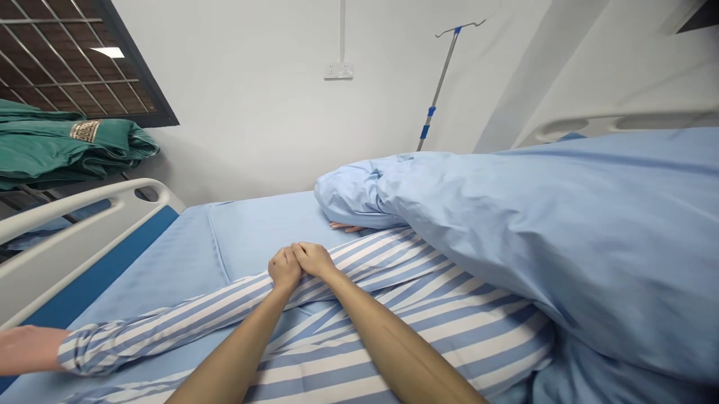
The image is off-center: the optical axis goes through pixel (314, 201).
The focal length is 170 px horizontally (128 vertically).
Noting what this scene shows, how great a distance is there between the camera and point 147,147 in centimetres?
100.9

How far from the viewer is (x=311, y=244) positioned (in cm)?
37.9

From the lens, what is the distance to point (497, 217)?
24.0 centimetres

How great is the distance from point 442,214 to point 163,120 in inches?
58.34

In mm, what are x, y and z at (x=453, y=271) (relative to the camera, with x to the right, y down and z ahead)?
(275, 183, 345)

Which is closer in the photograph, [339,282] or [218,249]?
[339,282]

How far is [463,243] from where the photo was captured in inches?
10.57

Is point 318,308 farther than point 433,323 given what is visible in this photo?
Yes

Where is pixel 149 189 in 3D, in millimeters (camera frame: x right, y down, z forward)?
(-1145, -108, 1205)

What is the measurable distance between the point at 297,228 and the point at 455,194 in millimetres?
507

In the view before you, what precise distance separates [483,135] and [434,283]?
4.160ft

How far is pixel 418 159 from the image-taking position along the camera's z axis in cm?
43.5

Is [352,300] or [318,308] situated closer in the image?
[352,300]

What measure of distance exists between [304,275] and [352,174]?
0.39 metres

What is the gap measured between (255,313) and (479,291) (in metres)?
0.38

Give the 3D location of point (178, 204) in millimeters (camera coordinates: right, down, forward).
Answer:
(-714, 24, 913)

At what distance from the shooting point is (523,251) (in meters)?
0.21

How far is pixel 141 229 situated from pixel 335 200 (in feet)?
2.37

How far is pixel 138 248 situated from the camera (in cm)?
60.3

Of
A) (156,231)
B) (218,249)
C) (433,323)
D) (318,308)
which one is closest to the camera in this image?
(433,323)

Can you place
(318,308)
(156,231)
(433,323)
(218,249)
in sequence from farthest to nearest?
(156,231) → (218,249) → (318,308) → (433,323)

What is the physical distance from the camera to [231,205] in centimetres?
87.1

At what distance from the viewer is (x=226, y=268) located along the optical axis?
51.4 centimetres
